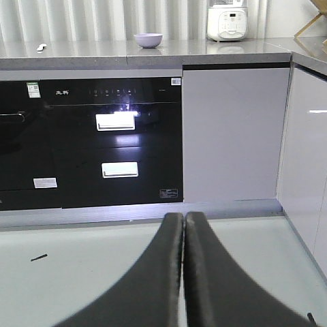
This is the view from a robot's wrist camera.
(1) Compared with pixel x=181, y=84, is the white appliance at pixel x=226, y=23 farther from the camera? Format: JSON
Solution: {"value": true}
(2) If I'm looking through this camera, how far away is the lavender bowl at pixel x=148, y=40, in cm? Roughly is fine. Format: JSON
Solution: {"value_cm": 152}
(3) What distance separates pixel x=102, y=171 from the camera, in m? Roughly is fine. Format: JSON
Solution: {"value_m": 1.61}
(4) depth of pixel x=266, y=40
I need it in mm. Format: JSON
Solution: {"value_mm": 1792}
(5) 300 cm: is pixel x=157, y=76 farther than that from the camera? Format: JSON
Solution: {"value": false}
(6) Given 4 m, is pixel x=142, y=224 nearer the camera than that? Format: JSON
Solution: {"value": true}
